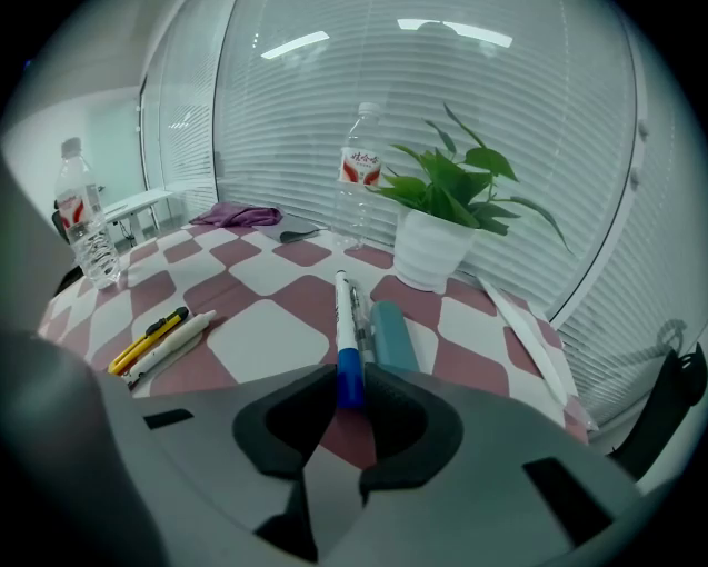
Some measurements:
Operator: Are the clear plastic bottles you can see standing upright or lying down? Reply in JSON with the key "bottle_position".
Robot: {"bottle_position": "upright"}
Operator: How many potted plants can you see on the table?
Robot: You can see one potted plant on the table.
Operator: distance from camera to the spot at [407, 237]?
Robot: 18.9 centimetres.
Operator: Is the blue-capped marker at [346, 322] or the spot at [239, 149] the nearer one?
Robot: The blue-capped marker at [346, 322].
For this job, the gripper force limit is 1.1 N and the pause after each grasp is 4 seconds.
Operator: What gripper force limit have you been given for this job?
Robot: The gripper force limit for this job is 1.1 N.
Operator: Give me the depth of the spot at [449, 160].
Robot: 13.1 centimetres.
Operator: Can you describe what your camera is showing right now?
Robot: My gripper is at a table with a checked cloth, with pens, a teal object, clear plastic bottles, a purple cloth and a leafy plant in a white pot, in front of windows with blinds.
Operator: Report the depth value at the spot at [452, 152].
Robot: 18.2 centimetres.
